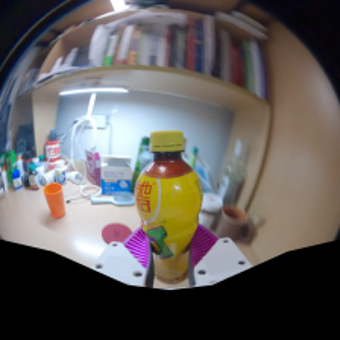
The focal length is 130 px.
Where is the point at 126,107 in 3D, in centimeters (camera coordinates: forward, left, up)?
(64.3, 24.2, 34.1)

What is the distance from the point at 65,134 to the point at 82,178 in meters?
0.281

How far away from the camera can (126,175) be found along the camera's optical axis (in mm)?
515

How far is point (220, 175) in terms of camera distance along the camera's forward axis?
0.751 metres

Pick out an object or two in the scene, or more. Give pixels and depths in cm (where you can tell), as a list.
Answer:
- desk (84, 228): 30.0 cm
- bookshelf (167, 46)
- lamp (93, 101): 41.0 cm
- blue-and-white carton (114, 178): 49.6 cm
- orange cup (55, 199)

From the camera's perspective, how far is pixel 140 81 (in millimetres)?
376

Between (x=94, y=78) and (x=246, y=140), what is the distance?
62.0 centimetres

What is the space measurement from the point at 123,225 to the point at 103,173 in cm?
22.2

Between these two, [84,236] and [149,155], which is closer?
[84,236]

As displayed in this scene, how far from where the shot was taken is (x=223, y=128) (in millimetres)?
701

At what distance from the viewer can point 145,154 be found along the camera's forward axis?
0.436 m

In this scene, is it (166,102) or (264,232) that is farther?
(166,102)

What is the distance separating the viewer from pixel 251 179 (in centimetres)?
41.0

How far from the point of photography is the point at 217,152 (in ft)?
2.436

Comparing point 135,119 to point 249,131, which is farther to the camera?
point 135,119

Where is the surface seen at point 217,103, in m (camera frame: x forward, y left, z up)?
(0.526, -0.214, 0.298)

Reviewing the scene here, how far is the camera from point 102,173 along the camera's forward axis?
0.470m

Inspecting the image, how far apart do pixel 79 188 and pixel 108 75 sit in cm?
47.6
